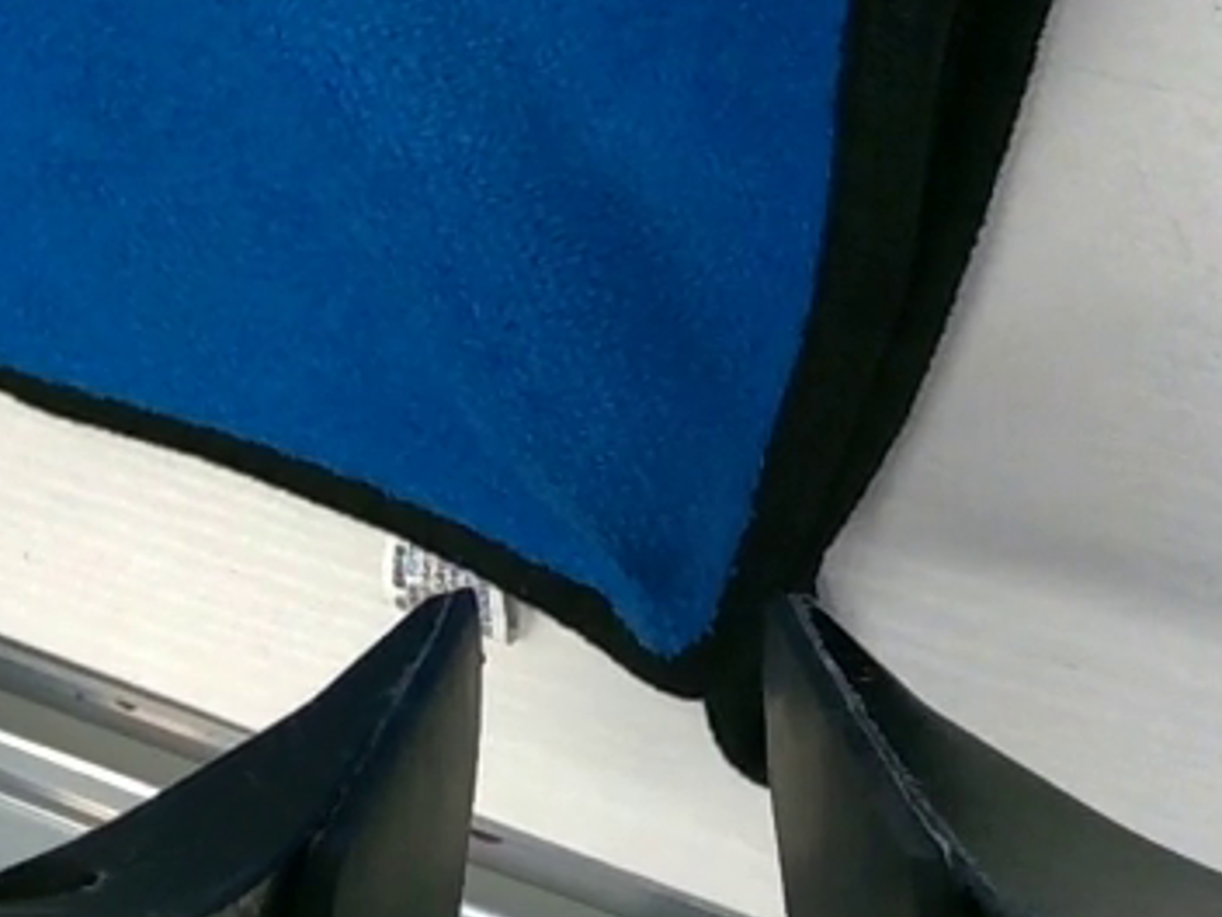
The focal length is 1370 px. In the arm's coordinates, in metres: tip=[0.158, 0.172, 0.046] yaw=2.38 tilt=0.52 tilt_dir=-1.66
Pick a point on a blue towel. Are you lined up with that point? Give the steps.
Blue towel: at (414, 60)
Spot straight below the gripper: (693, 512)
Offset right in the image: about -0.033 m
Offset up in the image: about 0.054 m
Image right, in the arm's axes = (cos(yaw), sin(yaw)) = (cos(2.38), sin(2.38)) = (-0.724, 0.690)
Image up, in the arm's axes = (-sin(yaw), cos(yaw)) = (-0.690, -0.724)
Move = offset right * image right + offset up * image up = -0.033 * (-0.724, 0.690) + 0.054 * (-0.690, -0.724) = (-0.013, -0.062) m
New position = tip + move = (0.158, 0.172) + (-0.013, -0.062) = (0.145, 0.110) m
Length of the move = sqrt((-0.013)^2 + (-0.062)^2) = 0.063 m
Lined up (within 0.02 m)? 0.063 >= 0.02, so no
